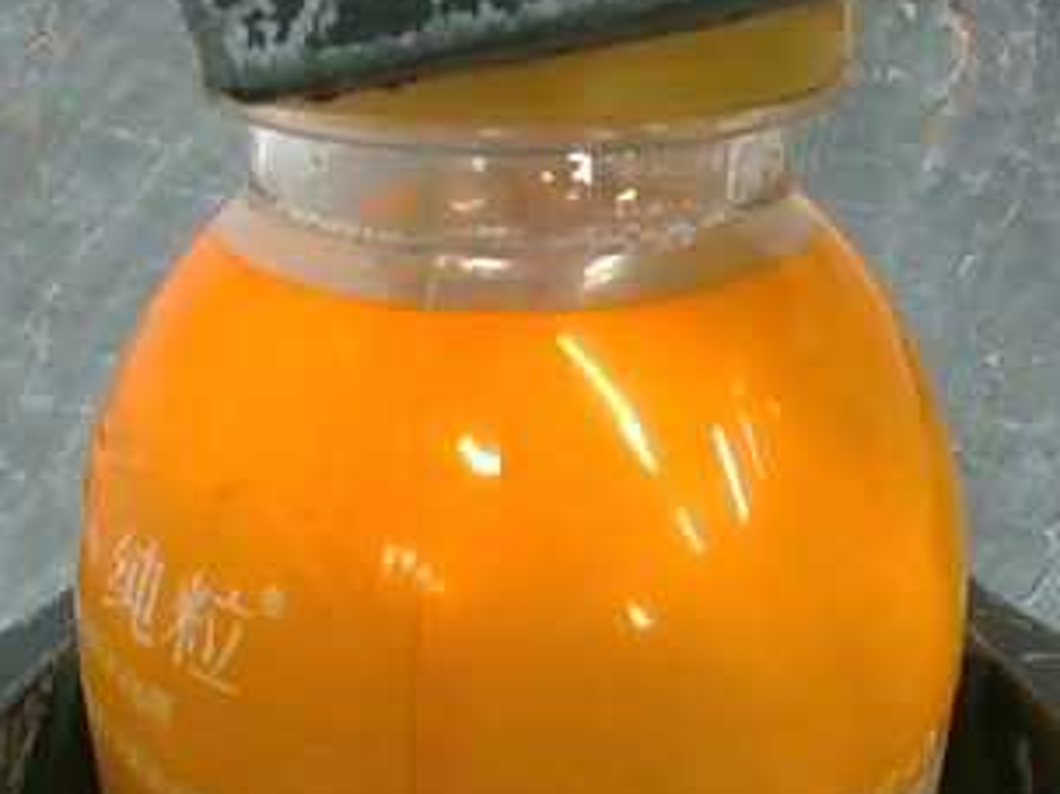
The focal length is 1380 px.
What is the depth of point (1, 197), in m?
0.542
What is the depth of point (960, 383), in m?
0.488
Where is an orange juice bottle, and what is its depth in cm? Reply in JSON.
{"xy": [523, 543], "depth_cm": 7.3}
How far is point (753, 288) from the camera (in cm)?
8.4
